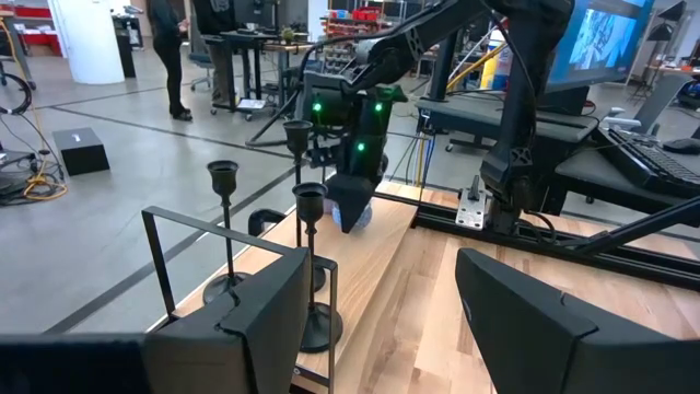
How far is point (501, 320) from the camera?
8.1cm

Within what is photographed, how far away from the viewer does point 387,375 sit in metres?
0.512

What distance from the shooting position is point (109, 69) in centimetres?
438.0

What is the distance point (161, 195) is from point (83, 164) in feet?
2.445

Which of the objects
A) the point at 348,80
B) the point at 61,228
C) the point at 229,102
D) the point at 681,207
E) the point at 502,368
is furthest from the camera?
the point at 229,102

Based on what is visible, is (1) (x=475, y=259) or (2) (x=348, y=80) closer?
(1) (x=475, y=259)

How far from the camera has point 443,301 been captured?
26.31 inches

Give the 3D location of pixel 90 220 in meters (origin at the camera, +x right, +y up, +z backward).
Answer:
(-1.639, -0.122, -2.187)

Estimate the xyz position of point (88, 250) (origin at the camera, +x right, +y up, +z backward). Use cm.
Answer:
(-144.8, -26.9, -191.5)

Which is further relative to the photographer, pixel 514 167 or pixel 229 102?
pixel 229 102

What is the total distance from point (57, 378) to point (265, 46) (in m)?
4.053

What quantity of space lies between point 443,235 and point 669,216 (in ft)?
1.510

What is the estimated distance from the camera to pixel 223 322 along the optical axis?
0.061 m

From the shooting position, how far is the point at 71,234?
6.691 feet

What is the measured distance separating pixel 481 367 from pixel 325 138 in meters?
0.413

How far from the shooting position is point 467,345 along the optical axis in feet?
1.877

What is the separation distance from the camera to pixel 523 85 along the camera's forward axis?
53.0cm

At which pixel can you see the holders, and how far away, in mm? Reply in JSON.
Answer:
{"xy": [302, 208], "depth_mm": 389}
